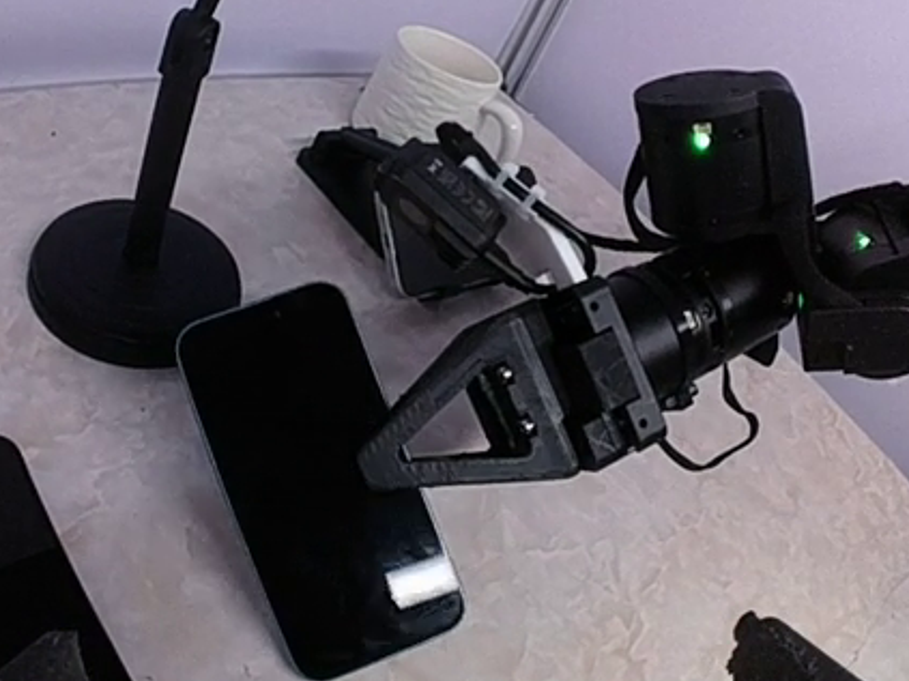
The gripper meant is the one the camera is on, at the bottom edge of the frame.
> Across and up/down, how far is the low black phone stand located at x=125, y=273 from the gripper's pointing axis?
It's 13.7 cm to the left and 5.9 cm down.
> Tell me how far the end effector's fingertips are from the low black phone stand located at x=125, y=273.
It measures 30.8 cm.
